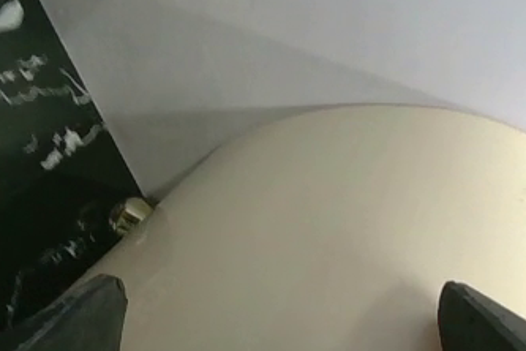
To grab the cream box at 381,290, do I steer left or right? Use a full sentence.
Measured against the claw, the cream box at 381,290 lies right.
